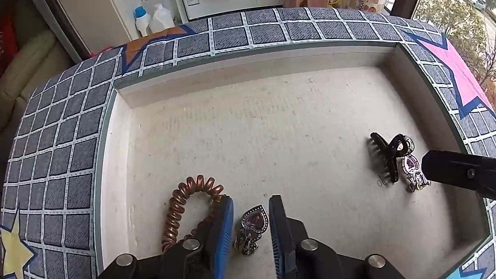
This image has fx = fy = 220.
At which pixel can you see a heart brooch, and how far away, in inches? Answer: column 251, row 229, 5 inches
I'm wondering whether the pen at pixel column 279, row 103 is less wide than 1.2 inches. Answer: I don't see the pen anywhere in the frame.
